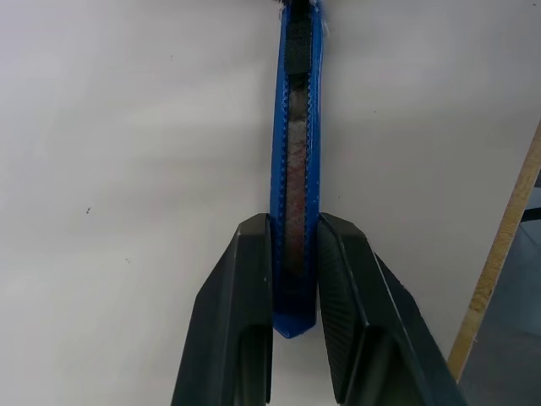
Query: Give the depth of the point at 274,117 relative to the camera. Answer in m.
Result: 0.105
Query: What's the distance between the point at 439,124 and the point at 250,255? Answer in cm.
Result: 7.2
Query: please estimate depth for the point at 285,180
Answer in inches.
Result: 3.9
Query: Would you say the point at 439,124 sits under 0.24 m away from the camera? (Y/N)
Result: Y
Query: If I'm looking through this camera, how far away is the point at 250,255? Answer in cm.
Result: 7.0
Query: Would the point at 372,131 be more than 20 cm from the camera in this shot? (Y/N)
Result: N
